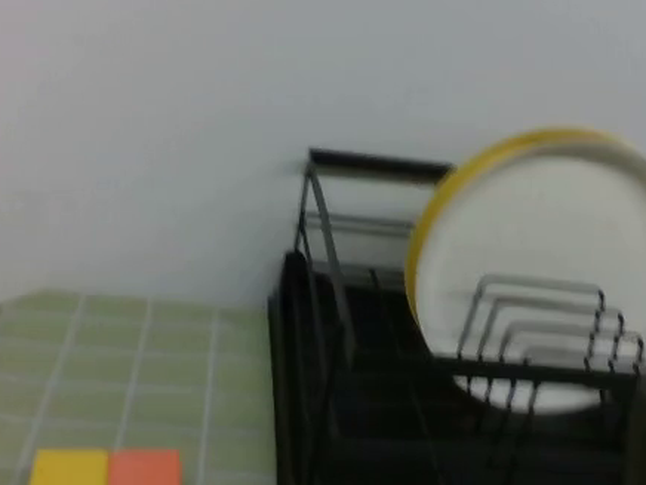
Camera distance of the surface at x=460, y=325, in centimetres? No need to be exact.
62
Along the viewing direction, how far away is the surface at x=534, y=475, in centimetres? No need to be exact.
55
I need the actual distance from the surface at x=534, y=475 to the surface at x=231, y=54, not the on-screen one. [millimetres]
363
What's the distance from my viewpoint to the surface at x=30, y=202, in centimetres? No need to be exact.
71
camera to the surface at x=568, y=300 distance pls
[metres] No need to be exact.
0.63
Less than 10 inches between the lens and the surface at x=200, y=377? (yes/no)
no
